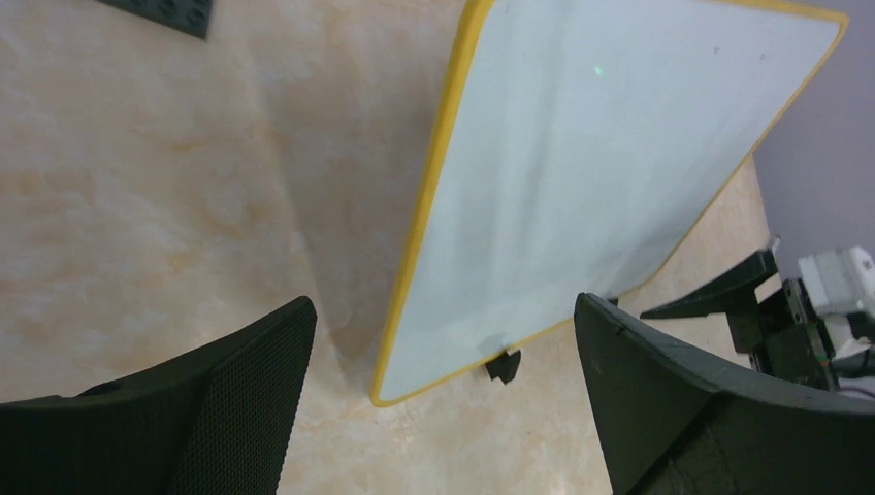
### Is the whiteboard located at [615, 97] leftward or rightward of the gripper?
right

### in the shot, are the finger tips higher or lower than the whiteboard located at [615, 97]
lower

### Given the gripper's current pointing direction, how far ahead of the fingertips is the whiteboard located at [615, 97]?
about 11.1 cm

